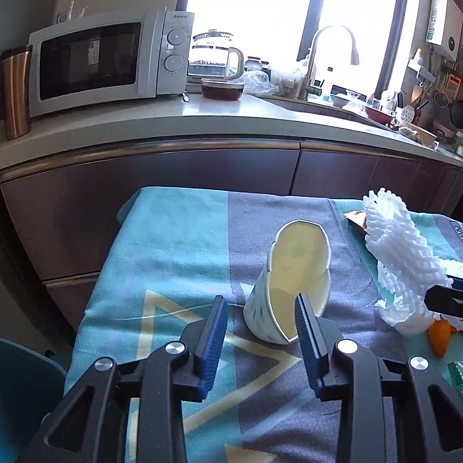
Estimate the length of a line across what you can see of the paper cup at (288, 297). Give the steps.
True size ≈ 9.6 cm
Endpoints: (269, 341), (320, 226)
Size in pixels = sqrt((320 - 269)^2 + (341 - 226)^2) = 126 px
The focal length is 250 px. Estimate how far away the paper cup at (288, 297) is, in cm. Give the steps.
Depth = focal length * true size / size in pixels = 250 * 9.6 / 126 = 19.0 cm
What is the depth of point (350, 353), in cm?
7.2
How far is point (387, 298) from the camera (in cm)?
24.9
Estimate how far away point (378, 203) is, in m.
0.16
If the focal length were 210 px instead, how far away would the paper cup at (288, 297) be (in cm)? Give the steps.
Depth = focal length * true size / size in pixels = 210 * 9.6 / 126 = 16.0 cm
